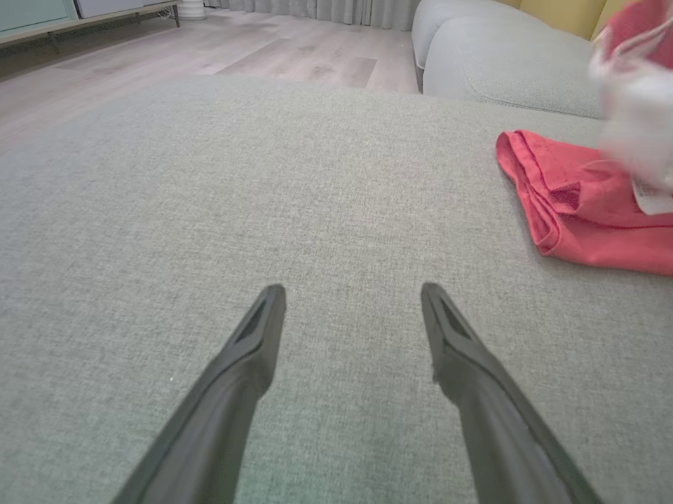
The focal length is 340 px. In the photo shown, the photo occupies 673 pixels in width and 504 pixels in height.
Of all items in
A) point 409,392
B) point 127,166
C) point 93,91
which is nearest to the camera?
point 409,392

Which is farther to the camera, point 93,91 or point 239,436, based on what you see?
point 93,91

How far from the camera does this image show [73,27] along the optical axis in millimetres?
1716

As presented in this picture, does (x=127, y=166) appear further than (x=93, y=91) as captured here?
No

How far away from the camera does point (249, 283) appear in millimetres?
166

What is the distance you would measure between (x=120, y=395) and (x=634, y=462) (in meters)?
0.20

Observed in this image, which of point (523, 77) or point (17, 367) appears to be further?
point (523, 77)

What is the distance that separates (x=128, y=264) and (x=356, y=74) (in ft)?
6.39

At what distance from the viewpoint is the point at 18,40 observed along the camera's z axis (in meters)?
1.50

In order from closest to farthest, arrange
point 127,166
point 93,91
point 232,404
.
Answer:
point 232,404 → point 127,166 → point 93,91

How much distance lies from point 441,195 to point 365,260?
0.255 feet

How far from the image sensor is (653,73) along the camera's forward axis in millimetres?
158

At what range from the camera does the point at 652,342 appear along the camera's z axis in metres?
0.15

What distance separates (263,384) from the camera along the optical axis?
84 millimetres

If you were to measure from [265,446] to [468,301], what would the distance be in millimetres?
108

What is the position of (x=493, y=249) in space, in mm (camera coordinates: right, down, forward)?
(86, -1, 185)

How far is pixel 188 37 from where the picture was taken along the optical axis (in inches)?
89.36

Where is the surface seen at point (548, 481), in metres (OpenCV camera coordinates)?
(0.034, 0.037, 0.051)

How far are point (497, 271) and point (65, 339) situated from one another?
0.20 meters

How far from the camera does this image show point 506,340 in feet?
0.49

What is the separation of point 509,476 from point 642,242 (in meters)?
0.18

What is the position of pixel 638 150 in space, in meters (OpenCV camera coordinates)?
(0.155, -0.053, 0.168)

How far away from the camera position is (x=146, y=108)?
1.086 feet
